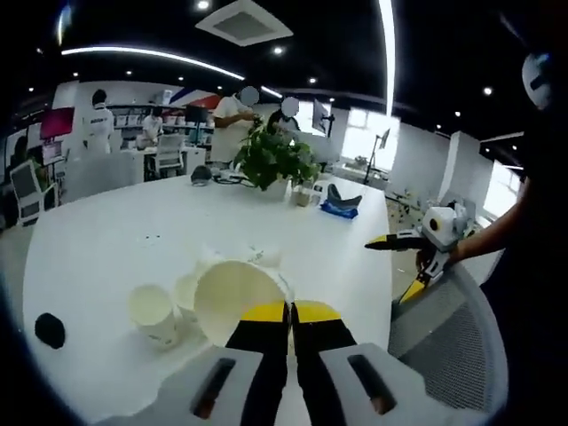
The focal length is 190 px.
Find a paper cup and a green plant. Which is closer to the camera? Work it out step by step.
Paper cup: pixel (233, 286), depth ≈ 11.9 cm
Green plant: pixel (267, 159), depth ≈ 74.3 cm
Depths: 11.9 < 74.3
Closer to the camera: paper cup
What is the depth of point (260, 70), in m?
3.62
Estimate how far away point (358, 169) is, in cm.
367.8
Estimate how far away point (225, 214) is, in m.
0.66
